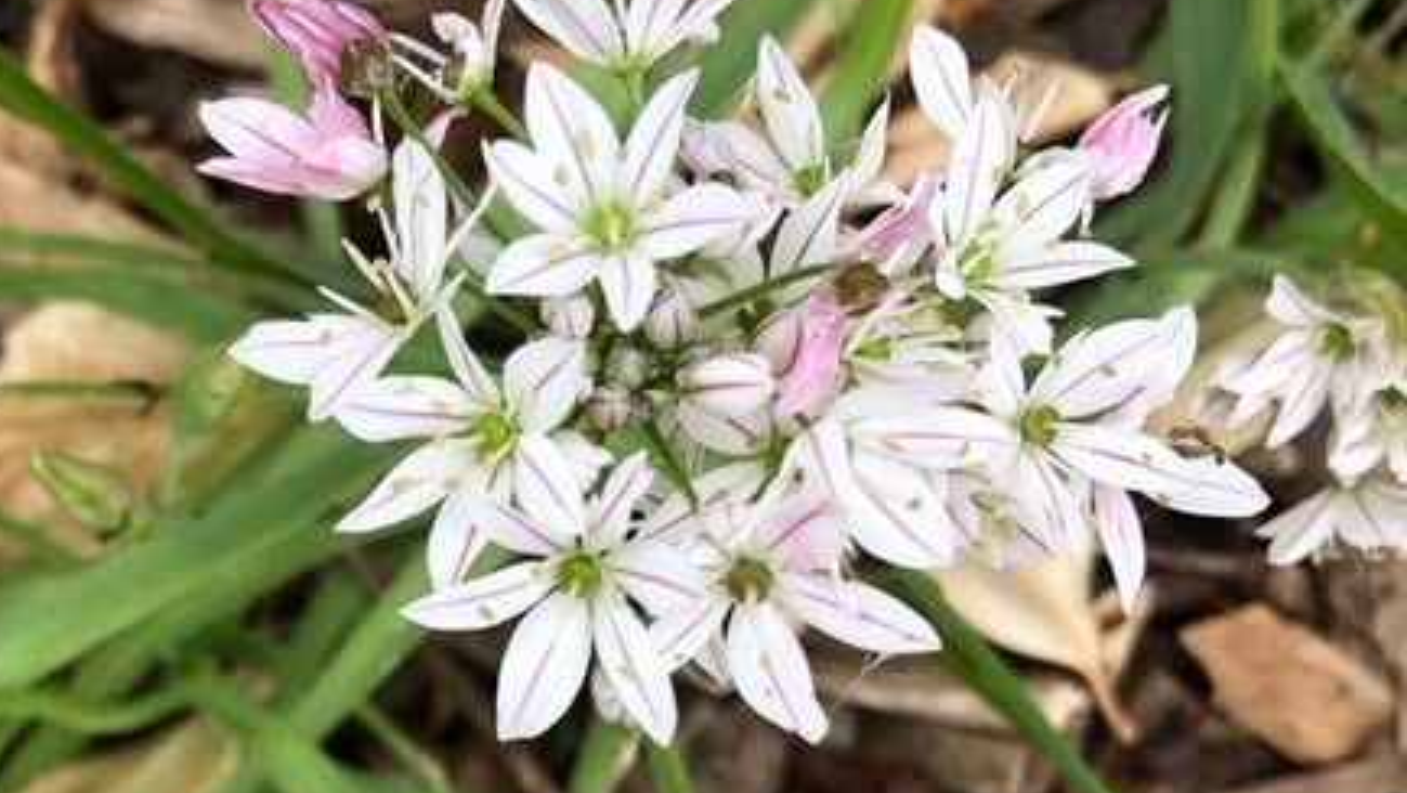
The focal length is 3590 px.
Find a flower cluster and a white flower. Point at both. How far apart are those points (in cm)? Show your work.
Flower cluster: pixel (706, 307), depth ~ 20.6 cm
White flower: pixel (573, 609), depth ~ 20.8 cm
Gap across the image ~ 1.9 cm
Depth gap = 20.8 - 20.6 = 0.2 cm
Total distance = sqrt(gap across the image**2 + depth gap**2) = sqrt(1.9**2 + 0.2**2) = 1.9 cm
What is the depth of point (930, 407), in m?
0.20
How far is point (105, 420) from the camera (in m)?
0.30
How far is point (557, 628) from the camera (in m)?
0.21
